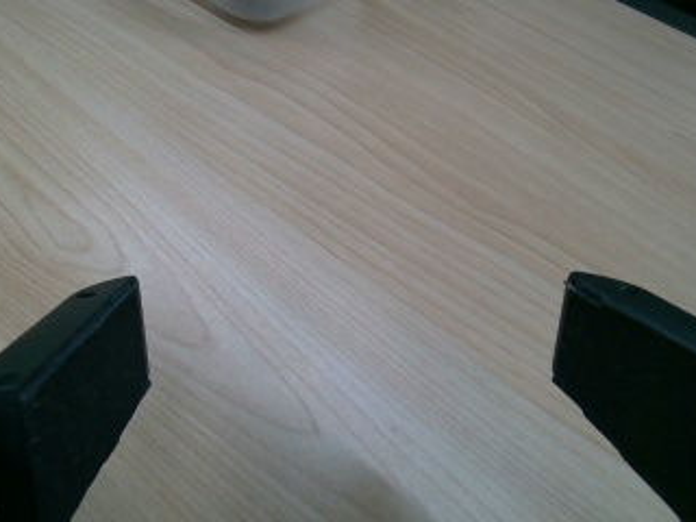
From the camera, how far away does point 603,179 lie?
24.8 cm

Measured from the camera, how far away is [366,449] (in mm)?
131

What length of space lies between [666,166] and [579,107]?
0.187 feet

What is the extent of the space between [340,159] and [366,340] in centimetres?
8.6

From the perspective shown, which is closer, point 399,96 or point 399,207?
point 399,207

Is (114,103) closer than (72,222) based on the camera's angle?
No

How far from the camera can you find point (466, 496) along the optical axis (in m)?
0.131

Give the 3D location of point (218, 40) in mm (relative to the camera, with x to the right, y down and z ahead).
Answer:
(-66, -112, 234)

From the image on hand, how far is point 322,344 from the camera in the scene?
14.6 cm

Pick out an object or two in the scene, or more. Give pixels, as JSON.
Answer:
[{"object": "bin", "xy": [257, 7]}]

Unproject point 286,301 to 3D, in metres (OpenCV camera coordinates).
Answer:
(-0.020, 0.013, 0.152)

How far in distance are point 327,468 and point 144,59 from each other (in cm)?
19.1

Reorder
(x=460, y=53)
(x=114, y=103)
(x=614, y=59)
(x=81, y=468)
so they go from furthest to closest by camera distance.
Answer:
(x=614, y=59), (x=460, y=53), (x=114, y=103), (x=81, y=468)

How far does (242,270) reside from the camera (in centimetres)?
15.4

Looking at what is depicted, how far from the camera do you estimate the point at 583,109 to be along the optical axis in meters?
0.290

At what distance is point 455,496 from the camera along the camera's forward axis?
130 millimetres

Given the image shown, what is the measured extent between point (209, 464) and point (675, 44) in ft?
1.549

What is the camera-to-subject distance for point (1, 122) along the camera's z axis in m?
0.164
